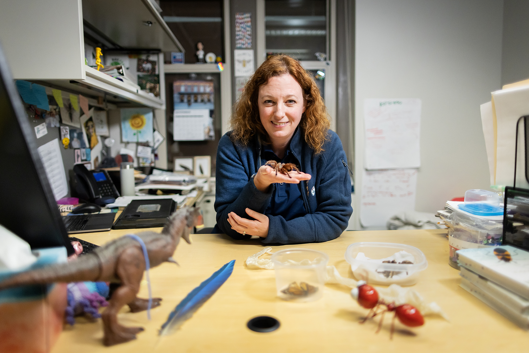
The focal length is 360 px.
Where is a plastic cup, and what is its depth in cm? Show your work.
Position in the image: (300, 274)
Endpoints: (286, 248), (313, 300)
Apparent size = √((313 - 286)² + (300 - 248)²) = 59 px
Actual size ≈ 10.0 cm
Distance from the camera = focal length · actual size / apparent size = 360 · 10.0 / 59 = 61.0 cm
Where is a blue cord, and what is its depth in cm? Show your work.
Position in the image: (146, 271)
Endpoints: (137, 236), (150, 318)
Apparent size = √((150 - 137)² + (318 - 236)²) = 83 px
Actual size ≈ 12.0 cm
Distance from the camera = focal length · actual size / apparent size = 360 · 12.0 / 83 = 52.0 cm
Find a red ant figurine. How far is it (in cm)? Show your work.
Position in the image: (374, 302)
Endpoints: (350, 290), (421, 325)
Apparent size = √((421 - 350)² + (325 - 290)²) = 79 px
Actual size ≈ 12.1 cm
Distance from the camera = focal length · actual size / apparent size = 360 · 12.1 / 79 = 55.1 cm
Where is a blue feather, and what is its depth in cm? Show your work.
Position in the image: (196, 299)
Endpoints: (159, 334), (234, 261)
Apparent size = √((234 - 159)² + (334 - 261)²) = 105 px
Actual size ≈ 17.3 cm
Distance from the camera = focal length · actual size / apparent size = 360 · 17.3 / 105 = 59.3 cm
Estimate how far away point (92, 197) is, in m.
1.393
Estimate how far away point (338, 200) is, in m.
1.000
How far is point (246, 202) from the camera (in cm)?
92.6
